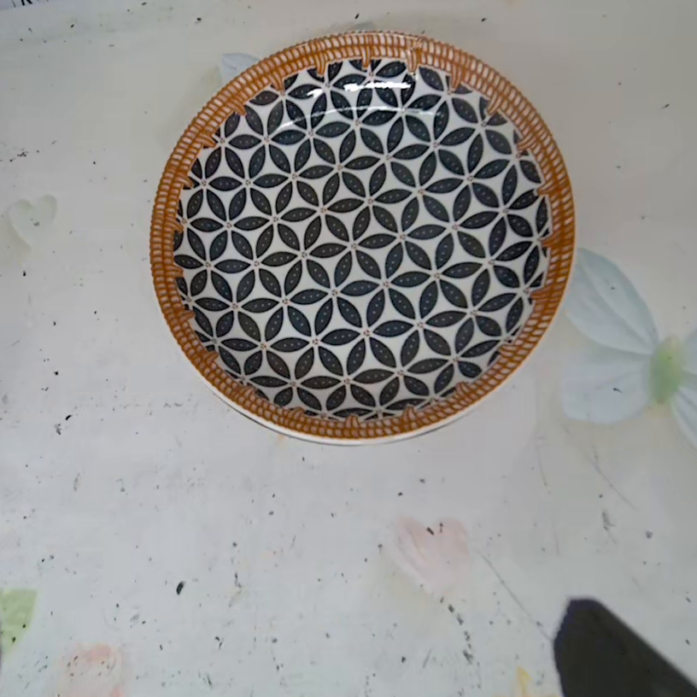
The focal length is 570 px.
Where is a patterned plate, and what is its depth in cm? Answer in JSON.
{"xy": [363, 243], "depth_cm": 30.4}
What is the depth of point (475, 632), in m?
0.256
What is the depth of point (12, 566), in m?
0.302
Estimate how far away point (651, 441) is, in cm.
26.7
